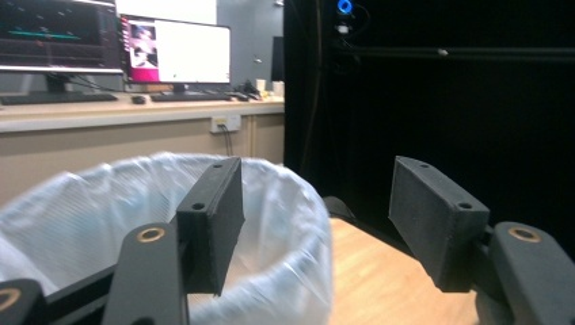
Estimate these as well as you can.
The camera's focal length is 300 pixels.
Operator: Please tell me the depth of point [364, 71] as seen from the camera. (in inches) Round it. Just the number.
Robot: 59
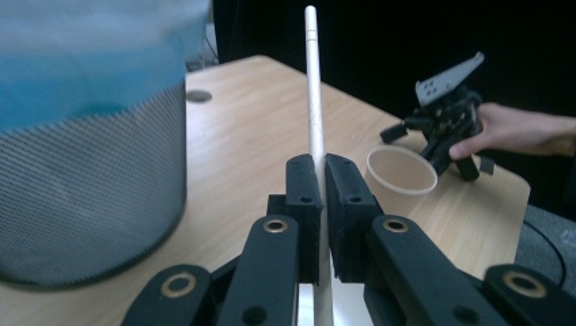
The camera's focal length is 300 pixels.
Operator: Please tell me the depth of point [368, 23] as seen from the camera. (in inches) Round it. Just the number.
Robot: 49
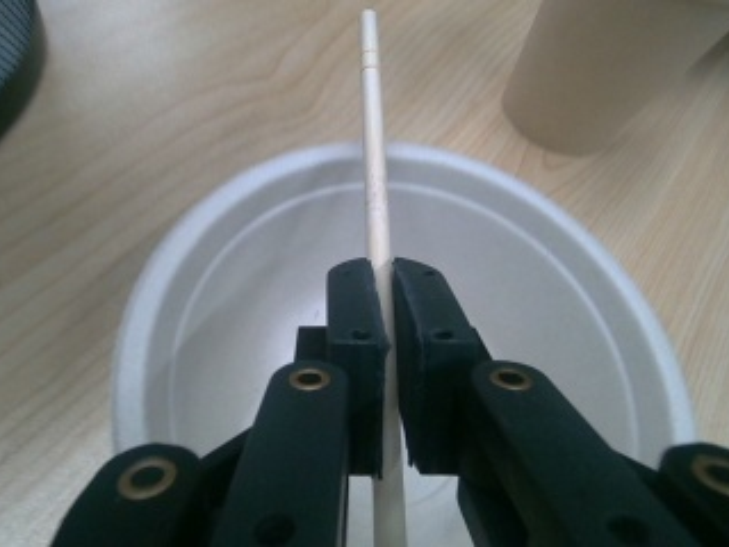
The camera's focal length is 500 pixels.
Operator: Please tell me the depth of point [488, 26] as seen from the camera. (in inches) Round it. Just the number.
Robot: 11
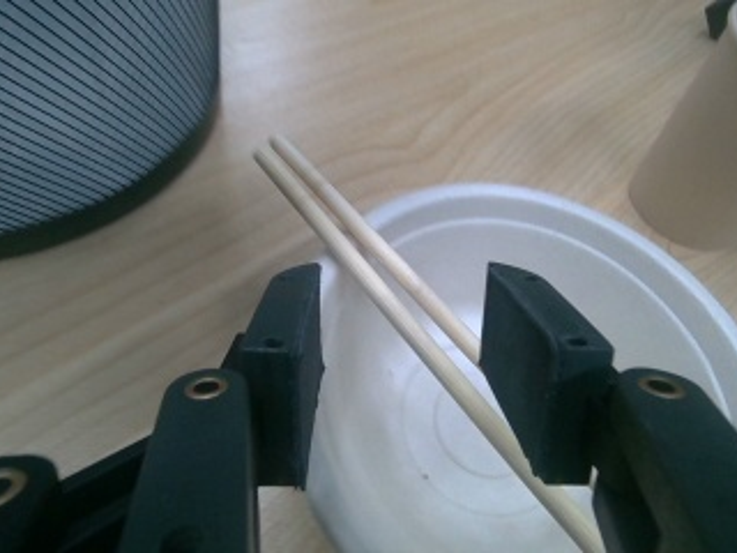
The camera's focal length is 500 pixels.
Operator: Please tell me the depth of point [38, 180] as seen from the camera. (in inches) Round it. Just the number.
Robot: 6
